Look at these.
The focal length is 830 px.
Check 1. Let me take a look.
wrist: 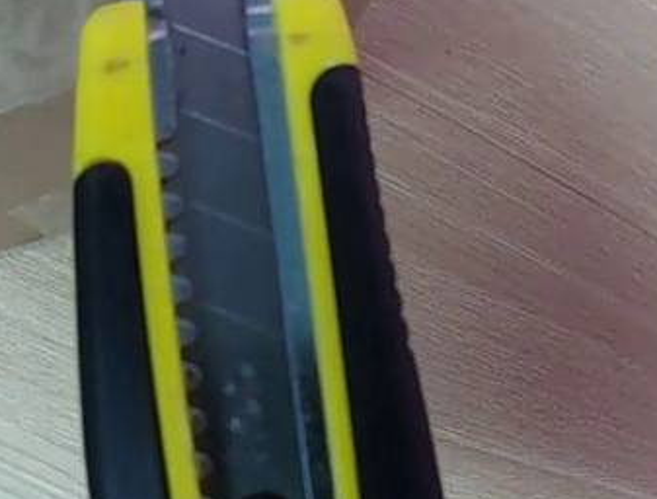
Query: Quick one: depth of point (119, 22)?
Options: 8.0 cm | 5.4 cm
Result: 8.0 cm
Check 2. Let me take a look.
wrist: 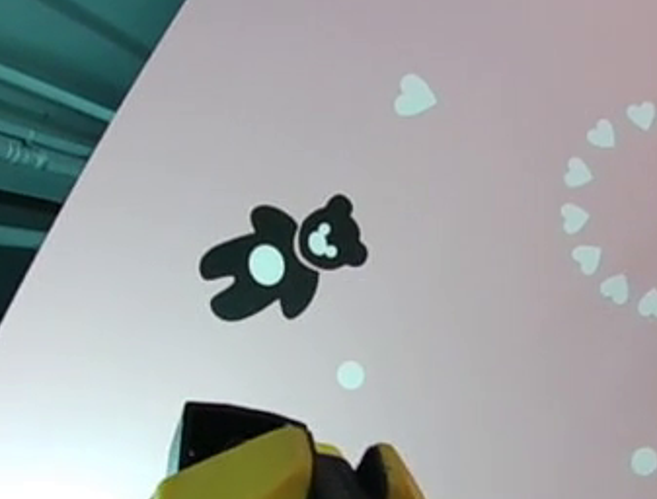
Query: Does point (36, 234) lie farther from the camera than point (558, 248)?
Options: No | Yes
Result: Yes
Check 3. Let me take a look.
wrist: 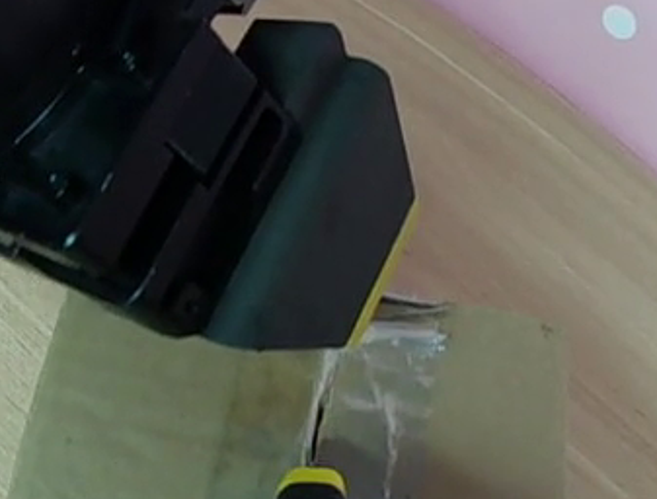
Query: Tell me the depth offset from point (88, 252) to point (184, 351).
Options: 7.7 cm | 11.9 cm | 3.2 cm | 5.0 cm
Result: 7.7 cm
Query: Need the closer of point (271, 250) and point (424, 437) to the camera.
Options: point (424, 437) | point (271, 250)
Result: point (271, 250)
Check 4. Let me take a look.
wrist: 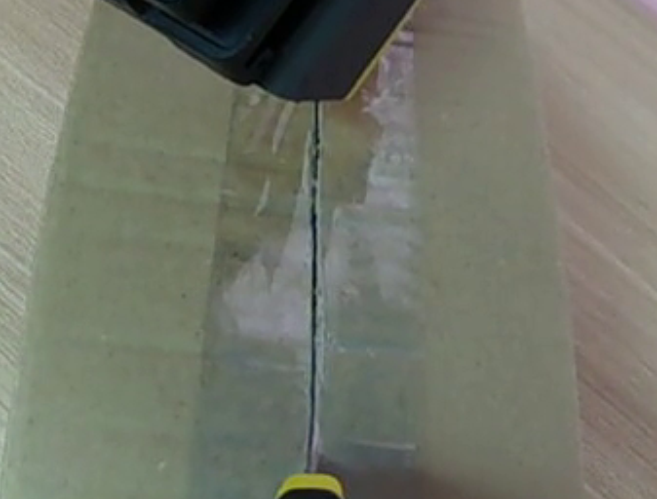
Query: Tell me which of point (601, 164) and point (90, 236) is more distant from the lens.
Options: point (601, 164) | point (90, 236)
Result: point (601, 164)
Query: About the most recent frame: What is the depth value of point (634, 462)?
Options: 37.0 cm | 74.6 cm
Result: 37.0 cm
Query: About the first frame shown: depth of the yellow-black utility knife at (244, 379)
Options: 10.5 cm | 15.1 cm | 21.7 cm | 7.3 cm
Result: 7.3 cm
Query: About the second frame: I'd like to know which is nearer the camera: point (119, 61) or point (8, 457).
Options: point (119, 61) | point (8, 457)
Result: point (8, 457)
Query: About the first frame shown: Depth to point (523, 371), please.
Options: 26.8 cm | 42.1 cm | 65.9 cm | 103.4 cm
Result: 26.8 cm
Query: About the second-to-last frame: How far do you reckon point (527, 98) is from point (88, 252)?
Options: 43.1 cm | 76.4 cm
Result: 43.1 cm
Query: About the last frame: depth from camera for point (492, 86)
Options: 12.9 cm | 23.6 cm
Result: 23.6 cm
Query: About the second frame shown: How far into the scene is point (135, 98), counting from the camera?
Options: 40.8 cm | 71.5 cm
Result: 71.5 cm
